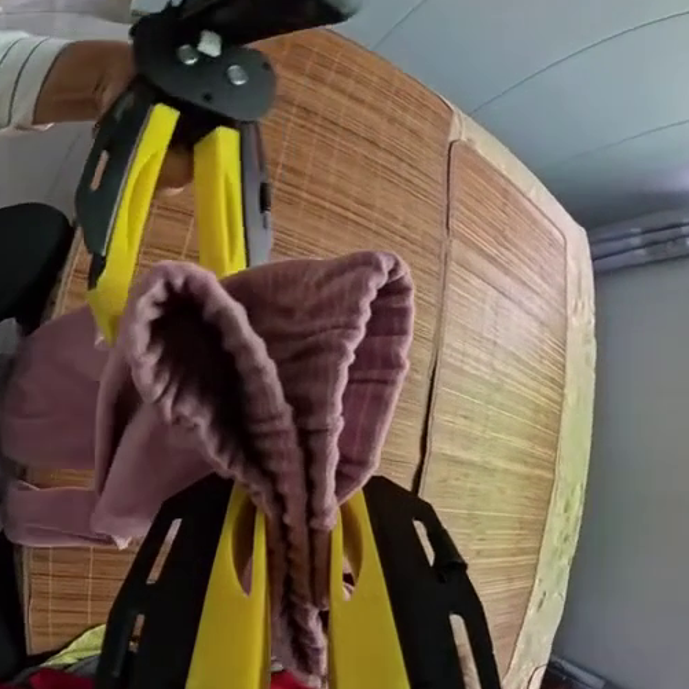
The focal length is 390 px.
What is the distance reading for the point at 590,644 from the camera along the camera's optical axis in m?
1.701

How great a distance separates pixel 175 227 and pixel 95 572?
29.98 inches

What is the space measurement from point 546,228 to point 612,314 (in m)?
1.168

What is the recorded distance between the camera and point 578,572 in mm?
1970

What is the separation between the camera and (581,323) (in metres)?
1.717

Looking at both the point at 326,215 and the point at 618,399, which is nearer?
the point at 326,215

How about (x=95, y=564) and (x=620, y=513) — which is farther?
(x=620, y=513)

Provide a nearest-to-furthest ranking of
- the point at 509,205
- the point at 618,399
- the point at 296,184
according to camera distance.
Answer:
the point at 296,184 < the point at 509,205 < the point at 618,399

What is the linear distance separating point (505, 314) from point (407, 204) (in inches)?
20.49

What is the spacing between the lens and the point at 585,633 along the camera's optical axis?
1.762 m

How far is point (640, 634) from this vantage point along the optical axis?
4.964 ft

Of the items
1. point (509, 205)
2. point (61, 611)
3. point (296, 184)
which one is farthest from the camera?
point (509, 205)

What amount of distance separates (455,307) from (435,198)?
0.366 metres

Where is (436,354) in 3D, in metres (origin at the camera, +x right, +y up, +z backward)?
(0.273, -0.020, -1.159)

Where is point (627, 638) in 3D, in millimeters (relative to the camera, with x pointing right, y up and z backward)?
(1878, -1601, -1554)

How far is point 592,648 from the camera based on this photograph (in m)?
1.683

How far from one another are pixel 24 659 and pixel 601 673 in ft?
9.864

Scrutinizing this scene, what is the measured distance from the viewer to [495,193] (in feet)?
4.825

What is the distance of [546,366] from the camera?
4.899 ft

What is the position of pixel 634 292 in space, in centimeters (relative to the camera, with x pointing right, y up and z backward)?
(193.3, 50.7, -228.7)

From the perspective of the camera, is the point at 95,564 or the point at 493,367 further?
the point at 493,367

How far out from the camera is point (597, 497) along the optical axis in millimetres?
2074

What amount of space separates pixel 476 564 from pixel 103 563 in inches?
47.10
